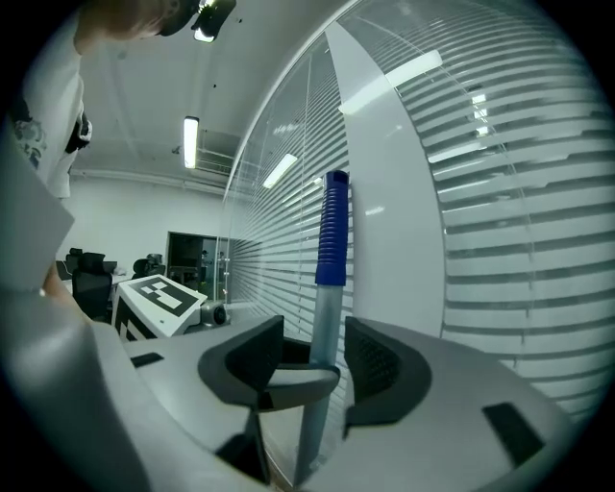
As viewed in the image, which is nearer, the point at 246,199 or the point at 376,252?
the point at 376,252

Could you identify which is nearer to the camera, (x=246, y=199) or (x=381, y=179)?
(x=381, y=179)

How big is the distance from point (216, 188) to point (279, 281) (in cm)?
371.5

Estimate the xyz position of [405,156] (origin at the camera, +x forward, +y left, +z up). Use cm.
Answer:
(11.7, -9.5, 9.2)

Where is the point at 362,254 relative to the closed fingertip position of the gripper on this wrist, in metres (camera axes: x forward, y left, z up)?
(0.047, -0.064, 0.046)

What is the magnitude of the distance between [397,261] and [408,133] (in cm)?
13.6

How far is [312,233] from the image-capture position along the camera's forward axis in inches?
10.31

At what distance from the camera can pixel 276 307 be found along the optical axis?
35.2 cm

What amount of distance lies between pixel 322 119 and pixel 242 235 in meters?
0.679

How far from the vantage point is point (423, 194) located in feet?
0.343

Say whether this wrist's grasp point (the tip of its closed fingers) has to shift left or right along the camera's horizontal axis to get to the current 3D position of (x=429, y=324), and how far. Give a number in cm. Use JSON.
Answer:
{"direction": "right", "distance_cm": 10.3}

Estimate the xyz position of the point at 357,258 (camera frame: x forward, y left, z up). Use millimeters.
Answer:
(158, -53, -13)

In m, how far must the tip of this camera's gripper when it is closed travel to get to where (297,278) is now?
0.179

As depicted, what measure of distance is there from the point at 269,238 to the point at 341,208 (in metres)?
0.322

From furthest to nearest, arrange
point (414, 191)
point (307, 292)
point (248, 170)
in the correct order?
1. point (248, 170)
2. point (307, 292)
3. point (414, 191)

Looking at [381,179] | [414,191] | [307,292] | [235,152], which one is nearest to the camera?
[414,191]

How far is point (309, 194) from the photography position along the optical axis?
0.280 metres

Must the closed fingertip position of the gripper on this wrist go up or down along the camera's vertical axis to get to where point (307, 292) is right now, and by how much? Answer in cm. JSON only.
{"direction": "down", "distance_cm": 2.8}

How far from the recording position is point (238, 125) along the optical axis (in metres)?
2.143

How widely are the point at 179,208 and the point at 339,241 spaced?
162.61 inches

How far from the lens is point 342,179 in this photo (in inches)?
6.25

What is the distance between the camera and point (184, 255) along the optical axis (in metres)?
2.919

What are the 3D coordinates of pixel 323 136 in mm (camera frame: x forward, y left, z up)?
(259, -27, 230)

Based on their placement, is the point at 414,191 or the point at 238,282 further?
the point at 238,282

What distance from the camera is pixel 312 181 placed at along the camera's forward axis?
27.1 cm

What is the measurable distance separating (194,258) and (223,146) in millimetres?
2750

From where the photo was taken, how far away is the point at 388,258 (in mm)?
128
